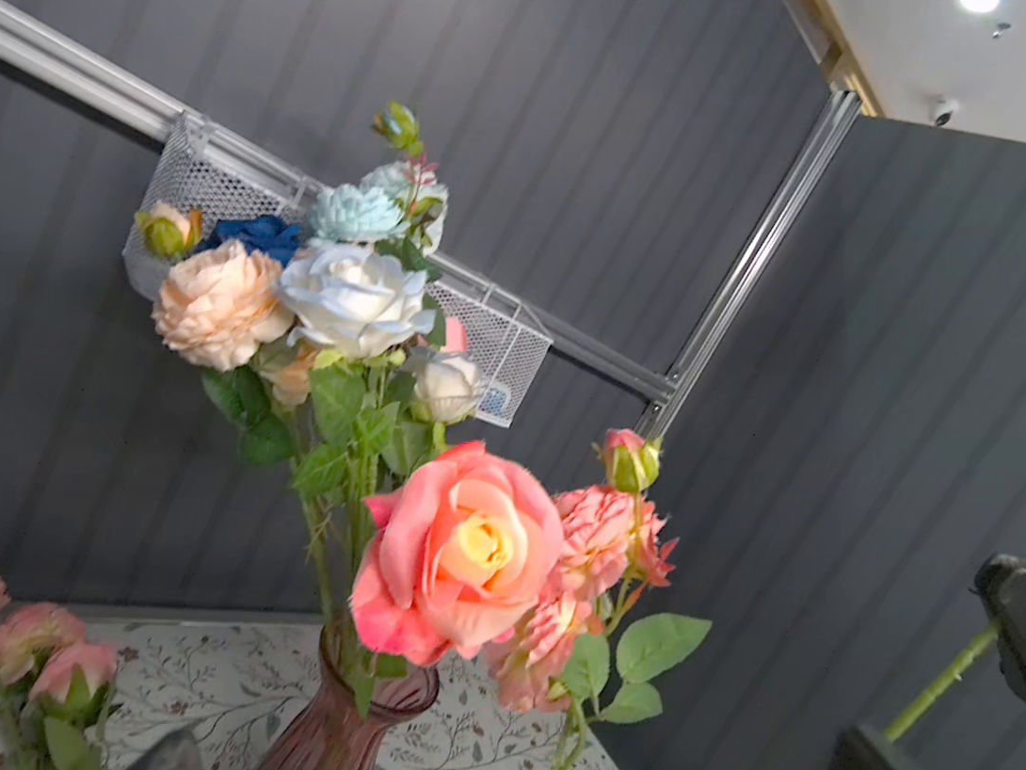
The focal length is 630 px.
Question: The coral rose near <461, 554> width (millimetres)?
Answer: About 86 mm.

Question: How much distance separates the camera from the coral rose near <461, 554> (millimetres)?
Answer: About 240 mm.

